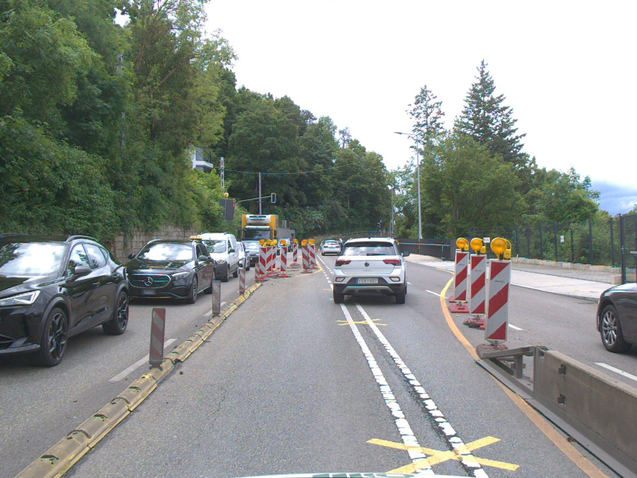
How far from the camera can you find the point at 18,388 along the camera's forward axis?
667cm

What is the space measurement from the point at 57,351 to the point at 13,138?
24.4ft

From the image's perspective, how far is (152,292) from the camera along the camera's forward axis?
15125mm

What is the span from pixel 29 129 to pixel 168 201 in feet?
56.0

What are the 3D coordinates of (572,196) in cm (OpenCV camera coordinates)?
(1533, -241, 3854)

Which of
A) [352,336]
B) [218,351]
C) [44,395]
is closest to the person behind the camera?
[44,395]

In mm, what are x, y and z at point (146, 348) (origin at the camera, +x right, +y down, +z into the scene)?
(-2424, 1476, 9123)

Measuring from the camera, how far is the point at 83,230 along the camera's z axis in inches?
770

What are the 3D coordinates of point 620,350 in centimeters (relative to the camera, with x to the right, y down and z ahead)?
(419, 148, 885)

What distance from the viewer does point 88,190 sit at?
19301 millimetres

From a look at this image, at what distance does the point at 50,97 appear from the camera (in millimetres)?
15903

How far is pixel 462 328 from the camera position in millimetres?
11272

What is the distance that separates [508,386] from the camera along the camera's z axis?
6844mm

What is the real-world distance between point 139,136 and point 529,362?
2908 centimetres

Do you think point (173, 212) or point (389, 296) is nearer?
point (389, 296)

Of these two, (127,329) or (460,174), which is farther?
(460,174)

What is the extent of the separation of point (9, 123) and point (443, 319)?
9.76 metres

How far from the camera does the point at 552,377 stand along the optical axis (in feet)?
19.3

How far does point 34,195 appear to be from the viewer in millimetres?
16323

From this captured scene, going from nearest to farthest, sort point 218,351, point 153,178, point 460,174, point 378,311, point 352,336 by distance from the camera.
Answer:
1. point 218,351
2. point 352,336
3. point 378,311
4. point 153,178
5. point 460,174

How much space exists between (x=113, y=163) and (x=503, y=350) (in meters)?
18.8

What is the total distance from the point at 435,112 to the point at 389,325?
57.6m

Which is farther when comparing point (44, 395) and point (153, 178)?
point (153, 178)
